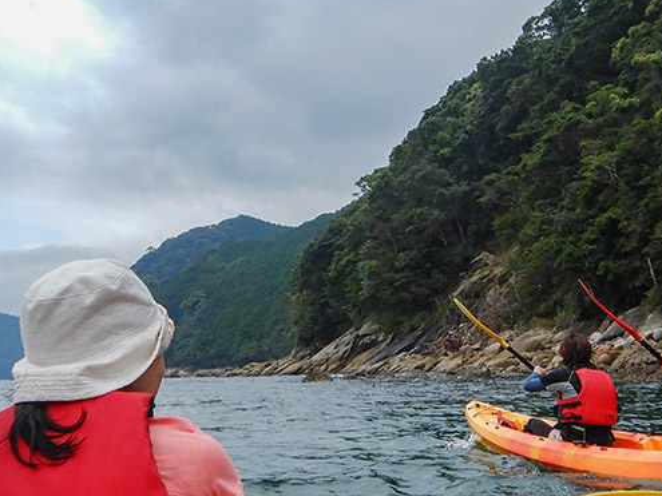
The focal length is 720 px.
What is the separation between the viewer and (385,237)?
4895 cm

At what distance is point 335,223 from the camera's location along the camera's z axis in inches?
2531

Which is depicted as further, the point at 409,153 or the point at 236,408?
the point at 409,153

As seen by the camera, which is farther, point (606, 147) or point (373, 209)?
point (373, 209)

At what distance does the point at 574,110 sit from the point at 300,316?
32.6 metres

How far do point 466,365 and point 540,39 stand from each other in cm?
3010

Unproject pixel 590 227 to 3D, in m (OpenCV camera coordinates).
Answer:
(11.37, -0.88, 30.59)

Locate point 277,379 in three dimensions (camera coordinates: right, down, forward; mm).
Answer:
(-3677, 9234, 50760)

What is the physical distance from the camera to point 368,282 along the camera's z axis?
155 feet

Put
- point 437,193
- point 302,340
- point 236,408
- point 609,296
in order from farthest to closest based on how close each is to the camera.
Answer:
point 302,340 > point 437,193 > point 609,296 > point 236,408

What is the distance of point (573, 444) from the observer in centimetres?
720

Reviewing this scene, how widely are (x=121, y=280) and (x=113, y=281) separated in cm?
3

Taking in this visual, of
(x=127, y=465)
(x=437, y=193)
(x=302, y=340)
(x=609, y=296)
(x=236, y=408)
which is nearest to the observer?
(x=127, y=465)

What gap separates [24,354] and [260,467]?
7031mm

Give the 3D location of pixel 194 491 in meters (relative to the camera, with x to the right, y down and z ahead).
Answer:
(-0.31, 0.56, 1.68)

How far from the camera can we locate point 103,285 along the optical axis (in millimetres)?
1868

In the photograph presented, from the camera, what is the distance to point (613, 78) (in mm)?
41568

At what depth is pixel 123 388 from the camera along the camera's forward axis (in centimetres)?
186

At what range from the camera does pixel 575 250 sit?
101ft

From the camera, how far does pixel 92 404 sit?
1735 mm

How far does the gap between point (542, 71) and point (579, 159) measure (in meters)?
11.4

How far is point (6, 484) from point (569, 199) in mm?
33275

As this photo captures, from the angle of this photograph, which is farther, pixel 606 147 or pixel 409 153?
pixel 409 153
